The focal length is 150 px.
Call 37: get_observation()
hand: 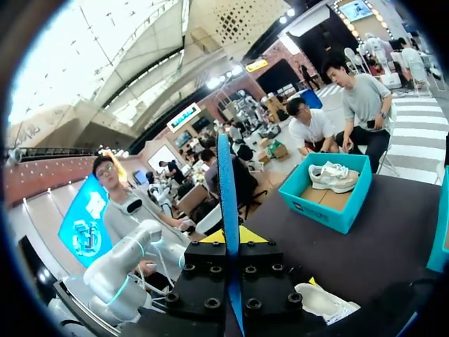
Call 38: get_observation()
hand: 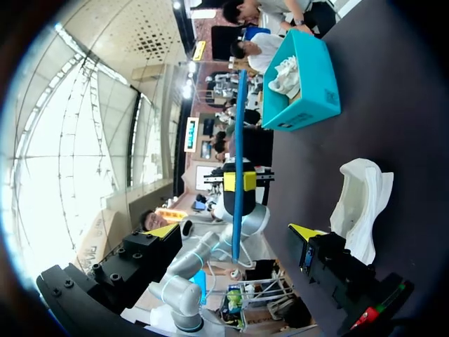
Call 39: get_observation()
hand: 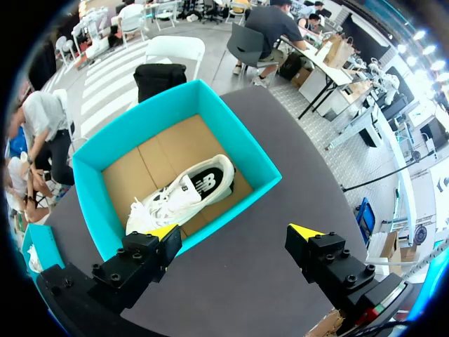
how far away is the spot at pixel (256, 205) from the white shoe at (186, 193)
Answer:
0.20m
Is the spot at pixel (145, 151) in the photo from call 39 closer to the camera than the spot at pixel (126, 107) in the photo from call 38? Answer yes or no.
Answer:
Yes
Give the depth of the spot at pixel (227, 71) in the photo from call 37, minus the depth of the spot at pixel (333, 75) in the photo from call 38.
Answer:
5.37m
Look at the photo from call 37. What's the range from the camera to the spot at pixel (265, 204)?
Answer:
0.92m
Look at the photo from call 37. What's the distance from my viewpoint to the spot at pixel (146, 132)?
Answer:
6.25m
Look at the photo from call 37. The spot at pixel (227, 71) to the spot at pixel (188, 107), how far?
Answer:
2.59m
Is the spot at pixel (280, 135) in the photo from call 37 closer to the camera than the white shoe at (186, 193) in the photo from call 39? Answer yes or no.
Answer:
No
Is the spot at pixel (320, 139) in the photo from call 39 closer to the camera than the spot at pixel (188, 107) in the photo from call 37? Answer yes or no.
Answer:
Yes
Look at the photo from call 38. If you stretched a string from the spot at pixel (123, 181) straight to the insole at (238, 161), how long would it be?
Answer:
6.09m
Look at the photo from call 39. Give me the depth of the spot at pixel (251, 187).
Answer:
0.39m
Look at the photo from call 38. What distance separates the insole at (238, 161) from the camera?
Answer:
0.17m
